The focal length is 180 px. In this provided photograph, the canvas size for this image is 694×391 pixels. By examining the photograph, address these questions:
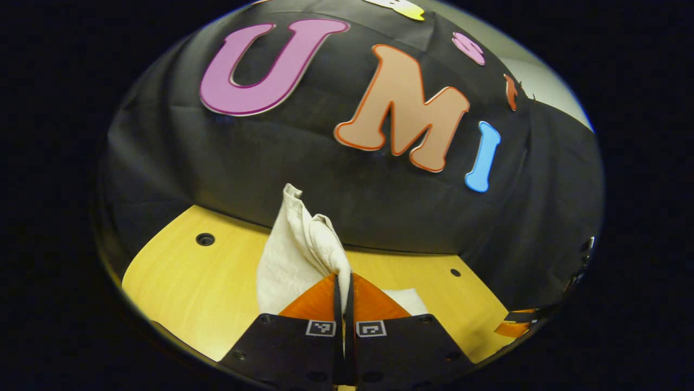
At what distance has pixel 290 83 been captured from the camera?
0.856 feet

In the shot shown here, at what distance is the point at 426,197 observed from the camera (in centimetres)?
46.0

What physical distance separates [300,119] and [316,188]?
18.7 centimetres

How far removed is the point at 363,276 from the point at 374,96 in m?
0.506

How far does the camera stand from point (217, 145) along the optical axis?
316 millimetres

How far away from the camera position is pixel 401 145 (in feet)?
1.200

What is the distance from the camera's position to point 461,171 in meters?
0.430

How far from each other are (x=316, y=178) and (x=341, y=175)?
0.192 feet

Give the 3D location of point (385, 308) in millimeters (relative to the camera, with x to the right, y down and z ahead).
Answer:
(23, 73, 82)

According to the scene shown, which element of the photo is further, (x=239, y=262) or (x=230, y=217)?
(x=230, y=217)

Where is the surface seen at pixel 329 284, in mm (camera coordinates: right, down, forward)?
(-12, 71, 113)

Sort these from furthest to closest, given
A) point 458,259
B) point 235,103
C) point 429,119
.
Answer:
point 458,259, point 429,119, point 235,103

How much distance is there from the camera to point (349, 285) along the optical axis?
0.113m

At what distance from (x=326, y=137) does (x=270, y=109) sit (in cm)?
14.2

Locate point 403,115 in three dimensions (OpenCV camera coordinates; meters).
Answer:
(0.125, -0.209, 0.326)

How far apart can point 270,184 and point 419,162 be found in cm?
37.4

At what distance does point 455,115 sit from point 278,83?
16.56 inches

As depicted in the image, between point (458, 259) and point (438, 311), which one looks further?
point (458, 259)

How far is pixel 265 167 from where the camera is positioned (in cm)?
36.7

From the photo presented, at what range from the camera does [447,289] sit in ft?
1.377

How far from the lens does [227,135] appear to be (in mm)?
306

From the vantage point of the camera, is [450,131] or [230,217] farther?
[230,217]

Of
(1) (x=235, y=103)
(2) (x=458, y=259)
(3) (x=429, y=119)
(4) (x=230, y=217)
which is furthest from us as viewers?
(2) (x=458, y=259)
